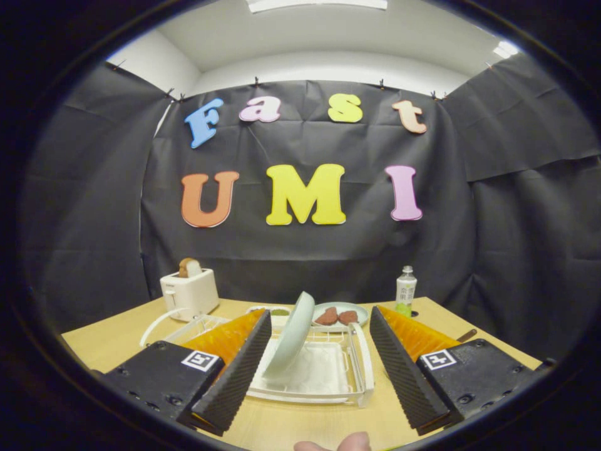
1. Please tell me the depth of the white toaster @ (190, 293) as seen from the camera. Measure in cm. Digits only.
49.6
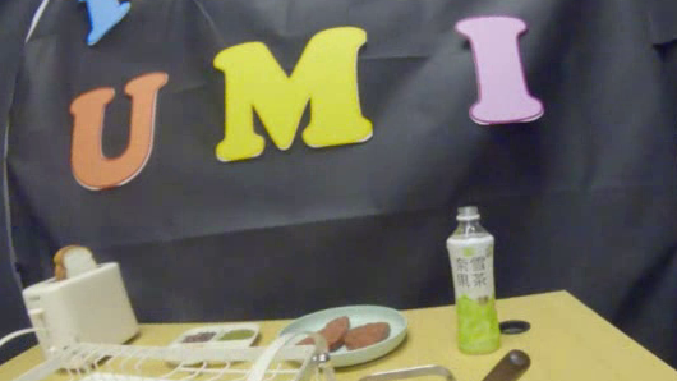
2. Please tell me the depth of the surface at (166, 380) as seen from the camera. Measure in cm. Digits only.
44.6
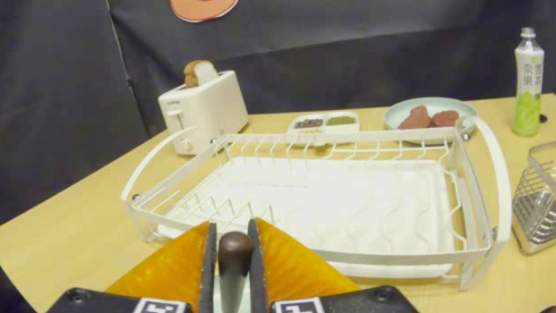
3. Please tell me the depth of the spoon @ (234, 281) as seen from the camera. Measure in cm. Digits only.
12.3
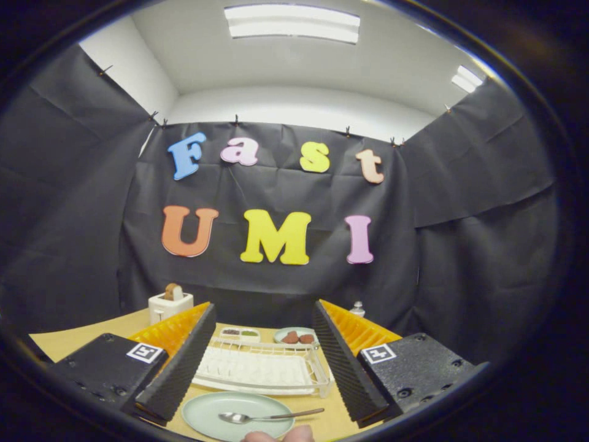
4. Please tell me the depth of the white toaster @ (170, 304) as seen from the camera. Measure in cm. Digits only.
49.1
